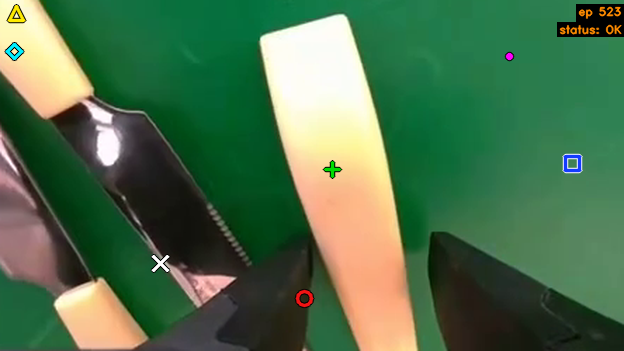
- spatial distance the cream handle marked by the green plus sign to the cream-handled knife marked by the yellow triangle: 6.3 centimeters
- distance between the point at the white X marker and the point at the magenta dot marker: 9.1 centimeters
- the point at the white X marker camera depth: 10.3 centimeters
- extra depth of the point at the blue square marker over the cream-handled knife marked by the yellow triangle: 2.8 centimeters
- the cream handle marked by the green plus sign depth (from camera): 9.2 centimeters
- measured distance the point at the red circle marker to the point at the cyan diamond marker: 6.9 centimeters
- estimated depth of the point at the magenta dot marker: 10.2 centimeters
